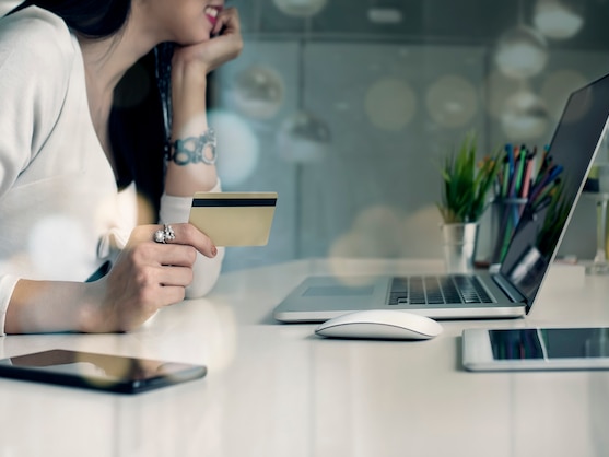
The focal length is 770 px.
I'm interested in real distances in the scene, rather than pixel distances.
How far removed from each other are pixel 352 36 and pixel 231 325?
10.1ft

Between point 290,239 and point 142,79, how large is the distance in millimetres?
2316

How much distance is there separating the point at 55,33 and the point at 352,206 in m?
2.78

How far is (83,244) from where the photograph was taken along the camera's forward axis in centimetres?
129

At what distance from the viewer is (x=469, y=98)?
3831mm

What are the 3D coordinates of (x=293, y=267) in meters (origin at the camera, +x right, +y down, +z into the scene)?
(-0.03, 0.10, 2.04)

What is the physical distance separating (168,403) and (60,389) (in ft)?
0.35

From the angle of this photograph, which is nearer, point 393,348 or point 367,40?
point 393,348

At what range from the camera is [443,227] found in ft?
5.72

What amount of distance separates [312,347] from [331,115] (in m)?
3.11

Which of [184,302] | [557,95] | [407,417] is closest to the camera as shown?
[407,417]

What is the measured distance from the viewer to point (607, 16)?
3.84 m

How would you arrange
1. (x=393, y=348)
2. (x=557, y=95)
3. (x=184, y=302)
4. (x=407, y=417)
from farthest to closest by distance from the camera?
(x=557, y=95)
(x=184, y=302)
(x=393, y=348)
(x=407, y=417)

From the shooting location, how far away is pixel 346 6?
3866 millimetres

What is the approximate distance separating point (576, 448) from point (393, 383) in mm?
197

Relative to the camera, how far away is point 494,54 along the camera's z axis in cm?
384

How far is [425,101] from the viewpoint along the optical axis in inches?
151

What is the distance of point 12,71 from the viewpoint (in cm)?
105

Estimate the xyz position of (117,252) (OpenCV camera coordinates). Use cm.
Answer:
(-33, 4, 133)

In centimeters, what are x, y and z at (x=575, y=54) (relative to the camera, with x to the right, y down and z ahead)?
(133, -86, 381)

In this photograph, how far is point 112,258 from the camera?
4.45 ft

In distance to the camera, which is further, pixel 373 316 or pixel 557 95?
pixel 557 95

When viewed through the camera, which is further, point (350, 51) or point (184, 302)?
point (350, 51)
